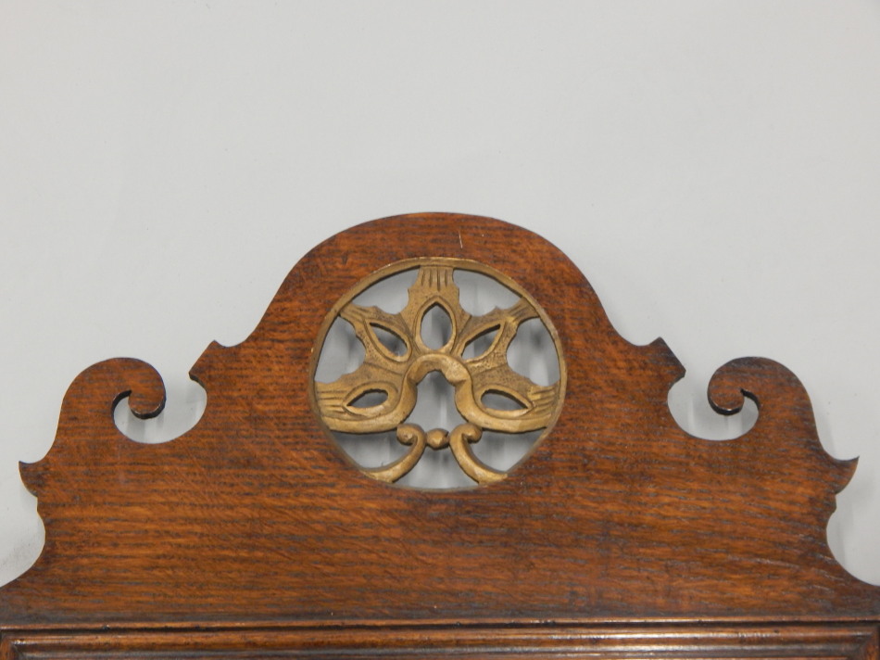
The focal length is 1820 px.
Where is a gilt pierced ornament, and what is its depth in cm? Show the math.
Pixel: (451, 359)
Opposite edges: (316, 381), (564, 375)
Apparent size = √((564 − 316)² + (381 − 375)²) = 248 px
Actual size ≈ 10.5 cm
Depth = focal length × actual size / apparent size = 1820 × 10.5 / 248 = 77.1 cm
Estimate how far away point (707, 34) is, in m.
0.843
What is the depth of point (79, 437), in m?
0.763
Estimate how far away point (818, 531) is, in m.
0.739
